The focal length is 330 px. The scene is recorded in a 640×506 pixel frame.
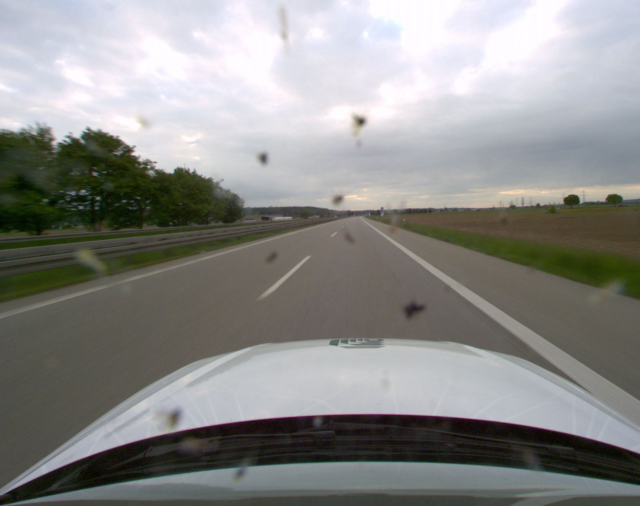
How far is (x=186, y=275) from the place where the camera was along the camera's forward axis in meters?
9.60

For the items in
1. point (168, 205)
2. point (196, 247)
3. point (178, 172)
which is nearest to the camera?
point (196, 247)

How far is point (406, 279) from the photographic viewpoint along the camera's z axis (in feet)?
25.9

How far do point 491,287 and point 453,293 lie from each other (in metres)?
1.03

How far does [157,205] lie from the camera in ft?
155

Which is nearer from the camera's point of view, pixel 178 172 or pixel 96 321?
pixel 96 321

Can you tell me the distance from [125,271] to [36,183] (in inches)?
1102

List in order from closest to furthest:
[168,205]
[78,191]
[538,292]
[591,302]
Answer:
[591,302], [538,292], [78,191], [168,205]

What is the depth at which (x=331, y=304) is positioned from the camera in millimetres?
6001

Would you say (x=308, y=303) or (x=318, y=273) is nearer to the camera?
(x=308, y=303)

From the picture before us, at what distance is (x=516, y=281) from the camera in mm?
7259

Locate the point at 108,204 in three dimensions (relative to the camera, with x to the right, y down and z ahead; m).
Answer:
(-23.35, -5.53, 39.21)

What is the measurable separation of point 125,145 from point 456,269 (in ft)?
140

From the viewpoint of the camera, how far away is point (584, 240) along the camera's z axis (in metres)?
31.7

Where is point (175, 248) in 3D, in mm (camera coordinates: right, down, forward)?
(-5573, -244, 13746)

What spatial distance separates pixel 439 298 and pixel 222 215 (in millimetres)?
68256

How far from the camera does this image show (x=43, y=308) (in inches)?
255

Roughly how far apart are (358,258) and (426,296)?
5.98 m

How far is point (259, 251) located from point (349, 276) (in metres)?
7.84

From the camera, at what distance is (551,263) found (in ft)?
27.9

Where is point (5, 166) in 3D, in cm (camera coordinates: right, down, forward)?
(-2439, -684, 2799)

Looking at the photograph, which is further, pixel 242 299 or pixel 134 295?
pixel 134 295

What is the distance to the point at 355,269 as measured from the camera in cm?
956
